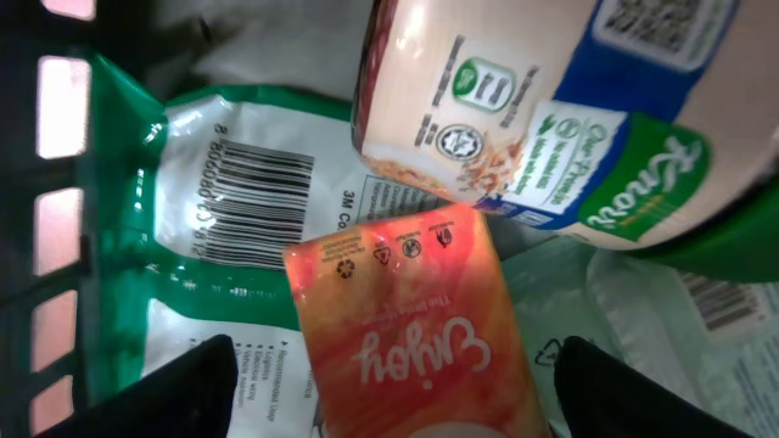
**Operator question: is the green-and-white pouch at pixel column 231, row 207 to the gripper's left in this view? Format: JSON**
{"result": true}

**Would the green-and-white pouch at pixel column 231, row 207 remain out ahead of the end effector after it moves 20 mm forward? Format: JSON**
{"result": true}

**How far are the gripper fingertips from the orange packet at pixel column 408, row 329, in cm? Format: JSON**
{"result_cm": 1.0}

